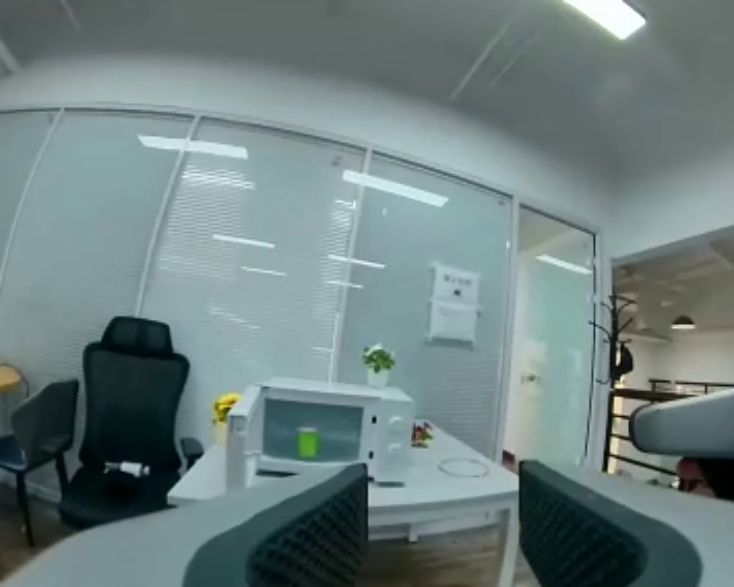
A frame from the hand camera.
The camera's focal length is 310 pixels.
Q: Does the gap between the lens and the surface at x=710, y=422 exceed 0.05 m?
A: yes
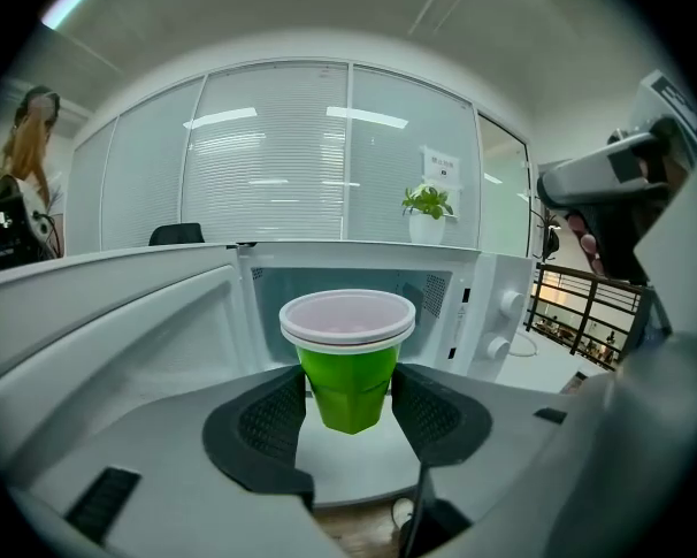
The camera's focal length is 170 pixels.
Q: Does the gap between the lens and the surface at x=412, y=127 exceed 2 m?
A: no
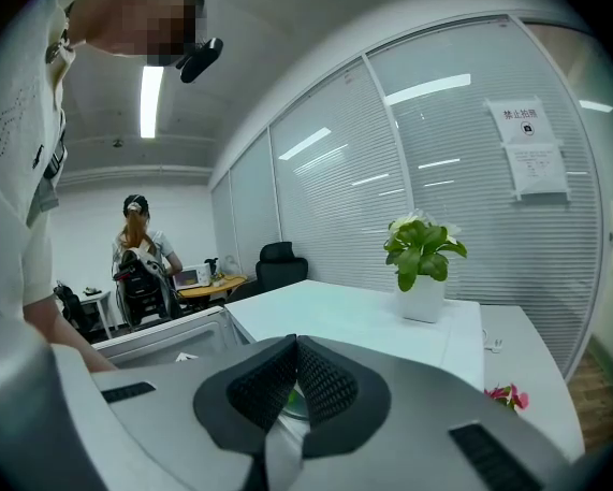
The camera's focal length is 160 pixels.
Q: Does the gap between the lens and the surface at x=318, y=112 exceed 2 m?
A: no
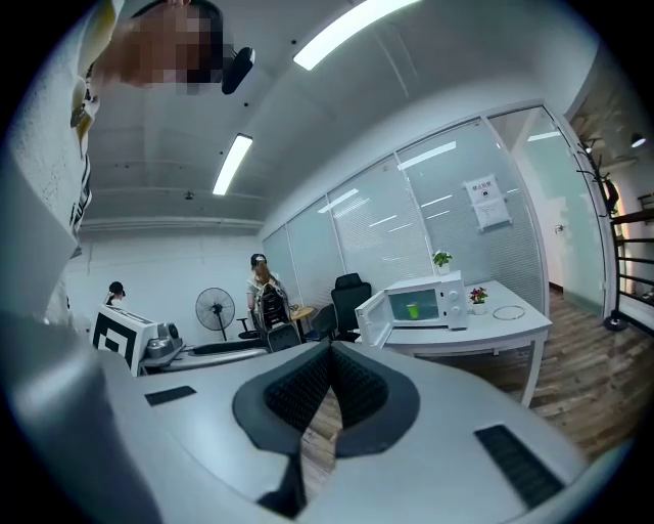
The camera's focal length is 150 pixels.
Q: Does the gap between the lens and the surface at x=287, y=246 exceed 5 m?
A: no
